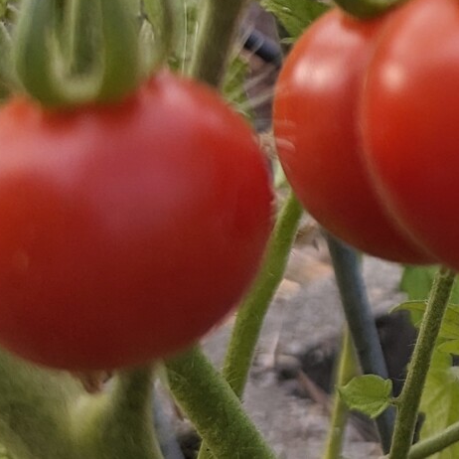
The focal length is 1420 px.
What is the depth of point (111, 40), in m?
0.13
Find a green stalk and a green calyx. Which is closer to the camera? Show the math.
Green stalk: pixel (261, 297), depth ≈ 20.3 cm
Green calyx: pixel (84, 27), depth ≈ 13.3 cm
Compare the depths: 13.3 < 20.3
Answer: green calyx
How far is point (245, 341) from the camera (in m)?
0.20
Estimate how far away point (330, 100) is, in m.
0.14
